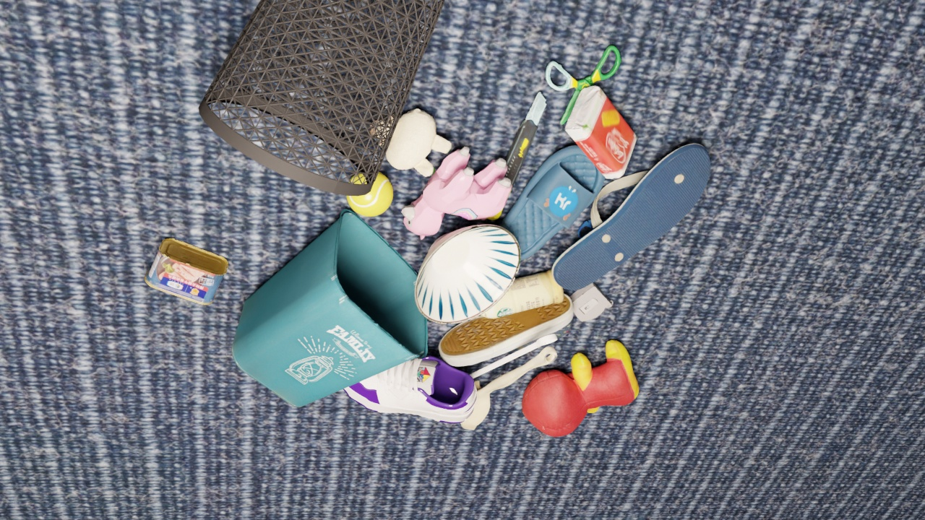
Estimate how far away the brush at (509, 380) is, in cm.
112.7
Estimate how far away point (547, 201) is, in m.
0.96
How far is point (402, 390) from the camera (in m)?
1.02
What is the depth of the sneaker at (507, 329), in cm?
110.6
